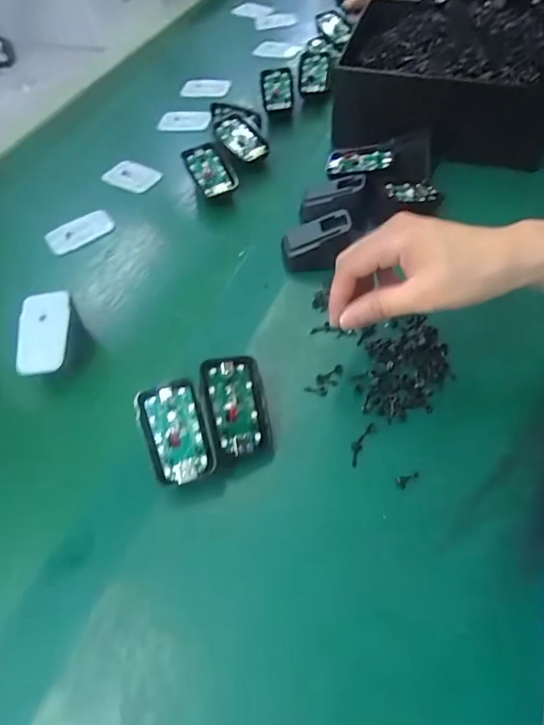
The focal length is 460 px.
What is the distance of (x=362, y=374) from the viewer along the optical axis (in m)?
0.36

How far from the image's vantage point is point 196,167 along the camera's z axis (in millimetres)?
511

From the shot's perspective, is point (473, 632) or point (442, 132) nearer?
point (473, 632)

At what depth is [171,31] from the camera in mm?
795

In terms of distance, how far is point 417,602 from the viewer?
11.37 inches

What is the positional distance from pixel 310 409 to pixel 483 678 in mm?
190

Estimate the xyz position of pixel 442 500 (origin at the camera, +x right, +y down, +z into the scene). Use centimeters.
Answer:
(11.7, 9.5, 32.0)

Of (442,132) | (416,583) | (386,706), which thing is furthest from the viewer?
(442,132)

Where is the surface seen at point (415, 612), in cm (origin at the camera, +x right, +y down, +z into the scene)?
(8.8, 15.3, 28.5)

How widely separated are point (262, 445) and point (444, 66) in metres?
0.44

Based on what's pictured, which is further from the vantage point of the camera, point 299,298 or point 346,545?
point 299,298

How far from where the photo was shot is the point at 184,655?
0.27 m

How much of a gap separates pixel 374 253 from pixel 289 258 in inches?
5.64

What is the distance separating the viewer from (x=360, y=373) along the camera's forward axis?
366 mm

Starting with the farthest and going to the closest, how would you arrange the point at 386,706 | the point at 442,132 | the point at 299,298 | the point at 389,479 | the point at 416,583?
the point at 442,132, the point at 299,298, the point at 389,479, the point at 416,583, the point at 386,706

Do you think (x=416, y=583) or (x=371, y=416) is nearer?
(x=416, y=583)

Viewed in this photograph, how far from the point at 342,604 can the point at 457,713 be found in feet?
0.26

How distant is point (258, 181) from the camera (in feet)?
1.69

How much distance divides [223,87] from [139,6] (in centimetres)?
27.5

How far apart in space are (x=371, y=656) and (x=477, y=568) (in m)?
0.09

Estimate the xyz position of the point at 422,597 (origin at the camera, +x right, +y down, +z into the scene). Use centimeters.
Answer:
(9.4, 14.6, 29.0)

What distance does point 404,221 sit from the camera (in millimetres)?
296

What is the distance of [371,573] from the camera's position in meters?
0.30
